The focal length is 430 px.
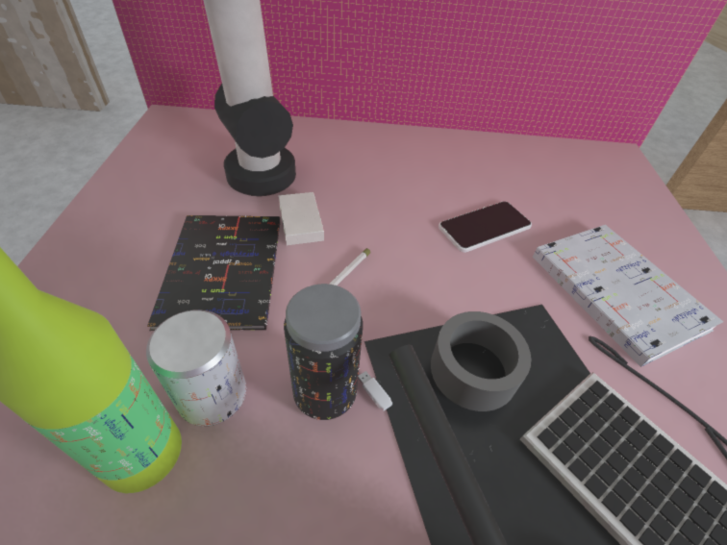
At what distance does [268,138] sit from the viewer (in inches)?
25.54

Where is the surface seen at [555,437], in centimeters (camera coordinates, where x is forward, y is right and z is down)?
(44.4, 19.9, 17.1)

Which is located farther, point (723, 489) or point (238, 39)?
point (238, 39)

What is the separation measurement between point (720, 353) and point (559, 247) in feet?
0.776

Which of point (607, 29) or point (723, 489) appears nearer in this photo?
point (723, 489)

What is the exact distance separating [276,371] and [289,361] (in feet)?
0.347

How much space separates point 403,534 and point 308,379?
0.167m

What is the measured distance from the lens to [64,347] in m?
0.267

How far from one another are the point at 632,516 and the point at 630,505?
12mm

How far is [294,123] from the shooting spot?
34.49 inches

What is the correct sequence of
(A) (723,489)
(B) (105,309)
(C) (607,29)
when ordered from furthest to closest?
(C) (607,29), (B) (105,309), (A) (723,489)

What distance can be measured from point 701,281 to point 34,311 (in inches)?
31.36

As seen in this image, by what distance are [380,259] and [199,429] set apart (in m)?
0.324

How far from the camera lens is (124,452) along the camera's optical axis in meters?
0.348

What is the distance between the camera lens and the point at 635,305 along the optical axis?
1.867ft

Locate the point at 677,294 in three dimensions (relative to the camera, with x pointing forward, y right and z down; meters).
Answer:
(0.586, 0.432, 0.030)

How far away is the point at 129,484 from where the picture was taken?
0.389m

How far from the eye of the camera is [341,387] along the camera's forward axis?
1.354 ft

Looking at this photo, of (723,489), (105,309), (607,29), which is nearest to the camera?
(723,489)

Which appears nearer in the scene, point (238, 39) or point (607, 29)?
point (238, 39)

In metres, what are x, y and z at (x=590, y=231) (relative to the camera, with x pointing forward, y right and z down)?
(0.667, 0.356, -0.065)

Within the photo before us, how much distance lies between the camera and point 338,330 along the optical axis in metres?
0.360

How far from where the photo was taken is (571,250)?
634mm
